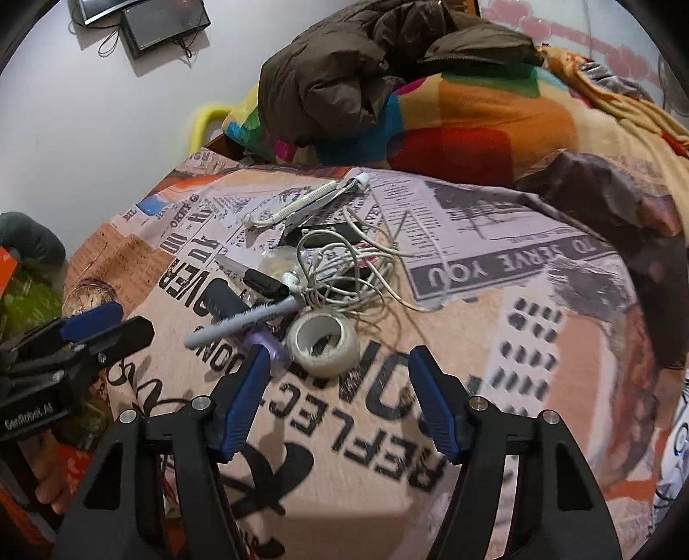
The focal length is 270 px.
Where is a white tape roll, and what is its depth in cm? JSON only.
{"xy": [338, 356], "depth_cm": 13.8}
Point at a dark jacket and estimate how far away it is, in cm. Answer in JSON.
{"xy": [328, 84], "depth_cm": 23.7}
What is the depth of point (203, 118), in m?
0.948
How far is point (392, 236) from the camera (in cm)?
20.7
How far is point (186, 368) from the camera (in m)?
0.182
